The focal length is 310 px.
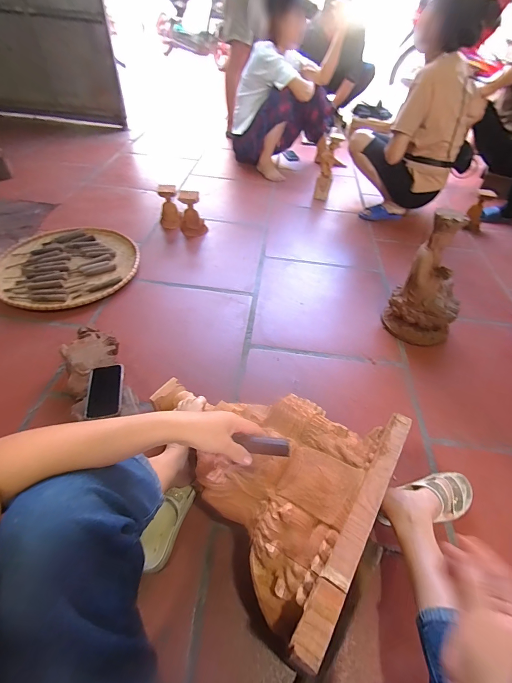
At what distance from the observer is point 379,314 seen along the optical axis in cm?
112.8

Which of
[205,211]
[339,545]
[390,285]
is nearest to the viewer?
[339,545]

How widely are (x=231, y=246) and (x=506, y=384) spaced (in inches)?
44.33

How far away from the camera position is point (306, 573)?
0.459 metres

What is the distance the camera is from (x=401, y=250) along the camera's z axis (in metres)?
1.382

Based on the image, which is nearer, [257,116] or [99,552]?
[99,552]

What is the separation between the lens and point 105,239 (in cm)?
132.3

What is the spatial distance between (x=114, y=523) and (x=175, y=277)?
1.010m

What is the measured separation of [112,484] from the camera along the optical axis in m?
0.345

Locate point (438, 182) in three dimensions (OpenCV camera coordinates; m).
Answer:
(0.841, -0.731, 1.443)

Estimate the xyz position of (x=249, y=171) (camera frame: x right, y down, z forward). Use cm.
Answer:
(-3.9, -103.9, 192.4)

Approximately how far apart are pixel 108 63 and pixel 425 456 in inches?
107.68

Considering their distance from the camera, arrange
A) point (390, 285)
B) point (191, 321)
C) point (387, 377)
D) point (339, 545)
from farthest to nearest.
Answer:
point (390, 285), point (191, 321), point (387, 377), point (339, 545)

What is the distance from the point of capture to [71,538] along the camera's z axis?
0.911 feet

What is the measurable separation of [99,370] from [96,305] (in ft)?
1.276

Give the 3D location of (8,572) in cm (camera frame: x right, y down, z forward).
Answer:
(-19.9, 18.6, 25.2)

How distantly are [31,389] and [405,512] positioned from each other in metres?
1.034

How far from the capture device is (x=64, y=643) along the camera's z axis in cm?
27.0

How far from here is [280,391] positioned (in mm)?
911

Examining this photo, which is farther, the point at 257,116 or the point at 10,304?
the point at 257,116

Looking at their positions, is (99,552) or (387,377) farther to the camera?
(387,377)

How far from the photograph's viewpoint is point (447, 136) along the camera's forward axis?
1299mm

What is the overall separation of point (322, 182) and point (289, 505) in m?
1.597
